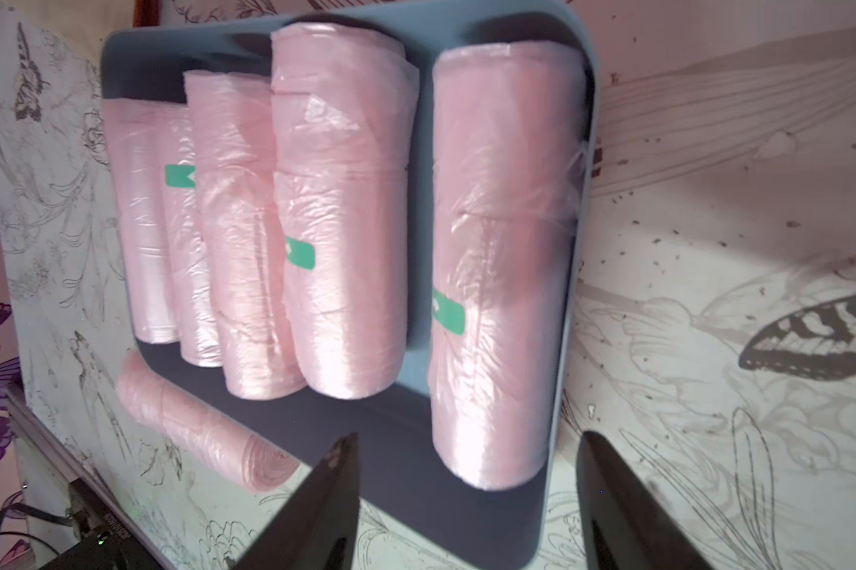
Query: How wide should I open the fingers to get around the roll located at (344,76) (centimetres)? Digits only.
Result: 4.9
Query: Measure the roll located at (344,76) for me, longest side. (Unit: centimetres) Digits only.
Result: 13.6
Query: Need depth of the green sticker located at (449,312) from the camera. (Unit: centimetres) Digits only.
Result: 13.0
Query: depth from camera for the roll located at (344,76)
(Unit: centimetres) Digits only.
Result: 13.5
